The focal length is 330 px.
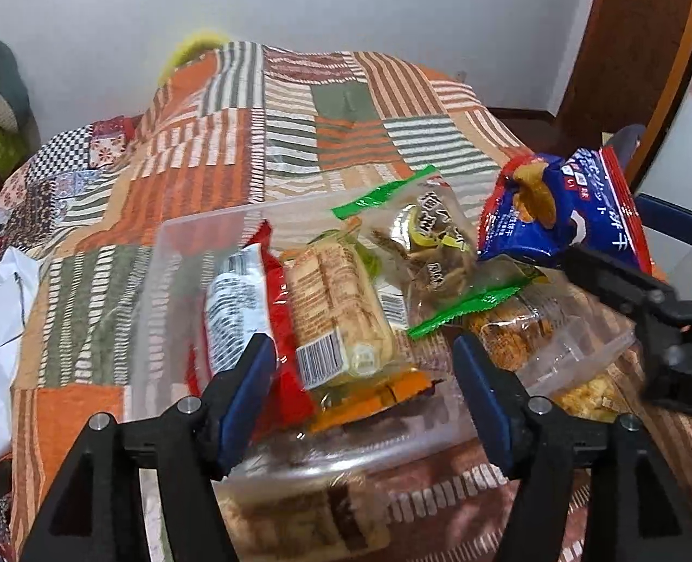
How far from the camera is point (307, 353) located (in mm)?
139

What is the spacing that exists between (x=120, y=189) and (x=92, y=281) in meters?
0.200

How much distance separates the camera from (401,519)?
0.141 metres

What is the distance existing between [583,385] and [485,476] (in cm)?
8.1

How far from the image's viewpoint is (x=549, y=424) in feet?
0.203

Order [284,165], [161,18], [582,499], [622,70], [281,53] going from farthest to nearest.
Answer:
[622,70] → [161,18] → [281,53] → [284,165] → [582,499]

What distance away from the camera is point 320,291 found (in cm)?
15.4

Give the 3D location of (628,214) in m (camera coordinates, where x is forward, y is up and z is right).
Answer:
(0.131, 0.033, 0.154)

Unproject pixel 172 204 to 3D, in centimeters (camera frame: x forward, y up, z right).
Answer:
(33.4, 8.2, -19.8)

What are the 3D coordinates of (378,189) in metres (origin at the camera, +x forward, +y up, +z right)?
(0.201, 0.057, 0.020)

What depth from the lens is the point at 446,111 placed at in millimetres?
504

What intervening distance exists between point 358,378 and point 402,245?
0.255 feet

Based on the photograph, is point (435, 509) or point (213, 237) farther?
point (213, 237)

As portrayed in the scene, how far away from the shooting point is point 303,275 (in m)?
0.165

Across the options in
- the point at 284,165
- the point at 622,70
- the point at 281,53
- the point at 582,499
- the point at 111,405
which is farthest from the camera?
the point at 622,70

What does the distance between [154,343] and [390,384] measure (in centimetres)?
16.8

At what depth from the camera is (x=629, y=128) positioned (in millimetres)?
1061

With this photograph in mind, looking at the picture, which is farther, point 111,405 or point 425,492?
point 111,405

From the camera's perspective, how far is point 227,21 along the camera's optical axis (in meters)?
0.958

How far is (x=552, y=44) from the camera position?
52.51 inches

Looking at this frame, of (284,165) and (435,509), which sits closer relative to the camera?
(435,509)

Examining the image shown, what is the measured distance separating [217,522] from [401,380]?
9.2 centimetres

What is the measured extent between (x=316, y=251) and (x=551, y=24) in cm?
215.8
